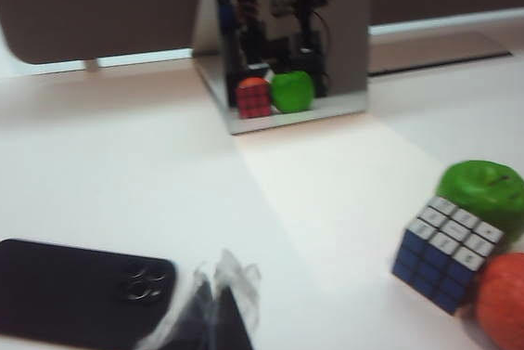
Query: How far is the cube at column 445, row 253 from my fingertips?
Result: 278 mm.
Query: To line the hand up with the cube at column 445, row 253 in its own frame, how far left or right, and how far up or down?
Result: Right 152 mm / down 157 mm.
